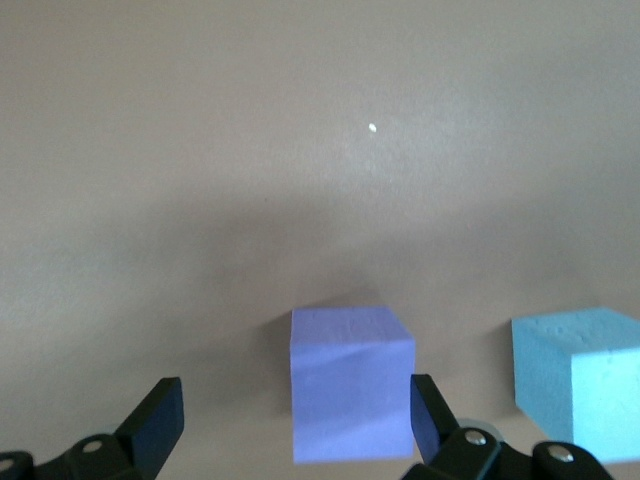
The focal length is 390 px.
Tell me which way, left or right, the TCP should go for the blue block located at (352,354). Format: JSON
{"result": "right"}
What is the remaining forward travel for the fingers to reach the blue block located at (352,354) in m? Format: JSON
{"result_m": 0.019}
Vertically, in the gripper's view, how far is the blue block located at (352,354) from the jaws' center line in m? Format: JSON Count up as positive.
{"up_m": 0.004}
